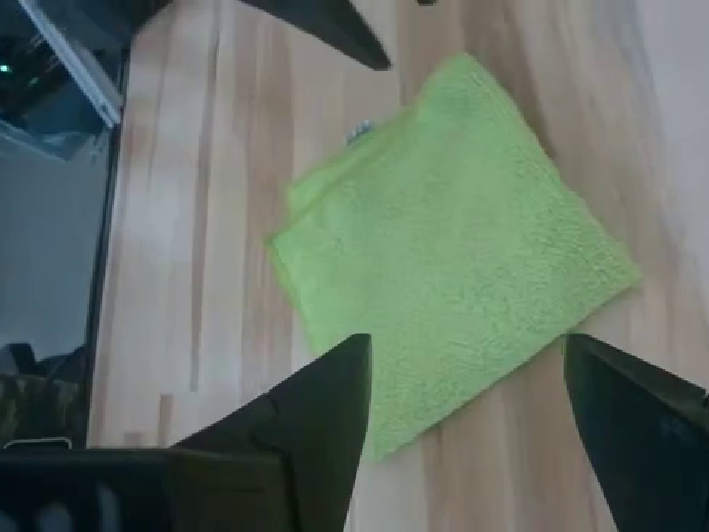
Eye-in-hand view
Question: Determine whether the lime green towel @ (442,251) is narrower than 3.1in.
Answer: No.

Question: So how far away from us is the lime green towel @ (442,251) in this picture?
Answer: 24.9cm.

